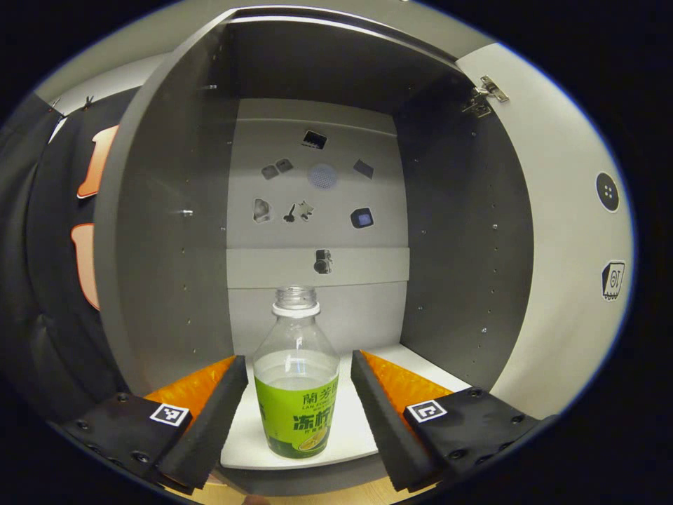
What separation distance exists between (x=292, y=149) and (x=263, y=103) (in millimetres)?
159

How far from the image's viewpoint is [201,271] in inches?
8.11

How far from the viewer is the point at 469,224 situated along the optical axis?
31.5 cm

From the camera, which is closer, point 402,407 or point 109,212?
point 109,212

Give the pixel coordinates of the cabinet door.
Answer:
(556, 231)

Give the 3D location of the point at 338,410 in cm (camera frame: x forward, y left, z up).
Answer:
(23.1, -1.5, -23.9)

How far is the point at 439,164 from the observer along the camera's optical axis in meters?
0.36

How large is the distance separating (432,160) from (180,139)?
1.355 feet

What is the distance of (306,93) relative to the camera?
37.4cm

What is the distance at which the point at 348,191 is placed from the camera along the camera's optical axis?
428mm

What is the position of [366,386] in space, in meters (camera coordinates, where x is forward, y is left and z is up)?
(0.110, -0.021, -0.088)

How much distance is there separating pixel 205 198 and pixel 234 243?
0.15 metres

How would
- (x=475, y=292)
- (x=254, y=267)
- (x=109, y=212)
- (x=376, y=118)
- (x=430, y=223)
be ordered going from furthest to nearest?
(x=376, y=118) > (x=430, y=223) > (x=254, y=267) > (x=475, y=292) > (x=109, y=212)

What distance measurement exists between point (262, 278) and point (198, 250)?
0.18 m

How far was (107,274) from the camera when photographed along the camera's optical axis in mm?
59

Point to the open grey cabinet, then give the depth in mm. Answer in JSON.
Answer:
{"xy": [164, 231], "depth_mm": 118}

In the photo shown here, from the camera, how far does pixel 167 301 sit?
0.12 meters

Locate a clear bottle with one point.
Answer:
(297,393)

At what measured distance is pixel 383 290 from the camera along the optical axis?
446 mm

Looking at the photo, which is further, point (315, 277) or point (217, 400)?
point (315, 277)
